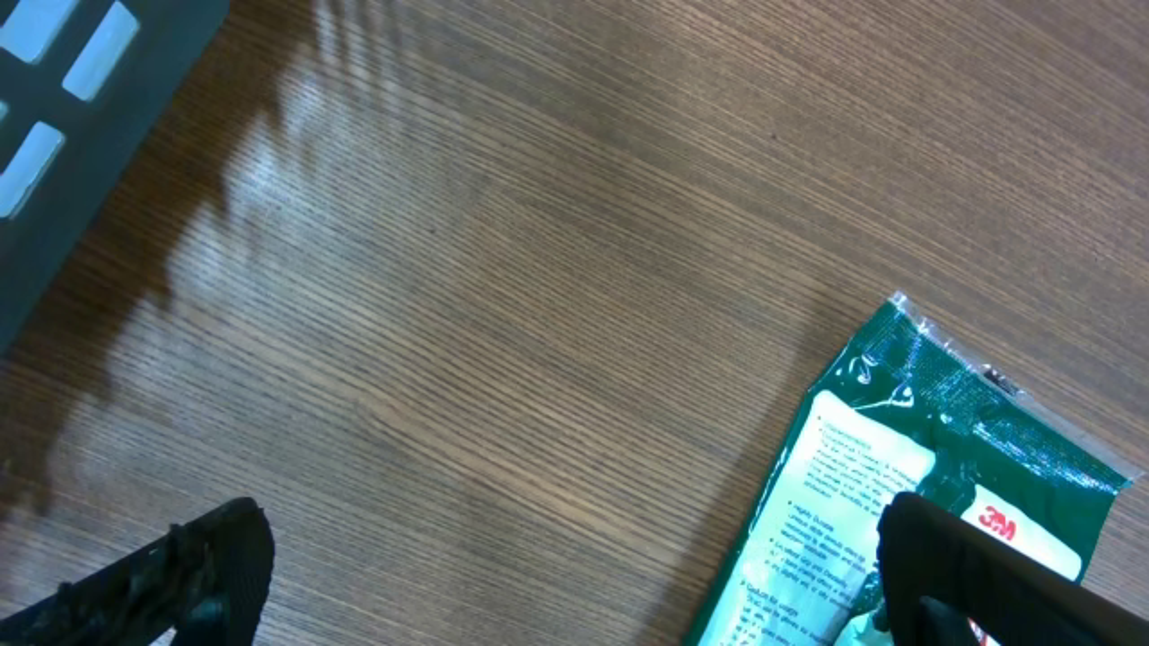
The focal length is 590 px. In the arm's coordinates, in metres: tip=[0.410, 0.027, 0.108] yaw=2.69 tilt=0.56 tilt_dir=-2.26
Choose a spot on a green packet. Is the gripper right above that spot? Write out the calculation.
Green packet: at (916, 422)
Going straight down, the gripper lands at: (525, 443)
Gap right in the picture ≈ 0.153 m
Gap up in the picture ≈ 0.008 m
Picture right, in the arm's axes = (cos(yaw), sin(yaw)) = (cos(2.69), sin(2.69)) = (-0.900, 0.436)
Picture up, in the arm's axes = (-sin(yaw), cos(yaw)) = (-0.436, -0.900)
Move = gap right * picture right + gap up * picture up = 0.153 * (-0.900, 0.436) + 0.008 * (-0.436, -0.900) = (-0.141, 0.060) m
Target = tip + move = (0.410, 0.027) + (-0.141, 0.060) = (0.269, 0.087) m
Length of the move = sqrt((-0.141)^2 + 0.060^2) = 0.153 m
Lined up (within 0.02 m)? 0.153 >= 0.02, so no
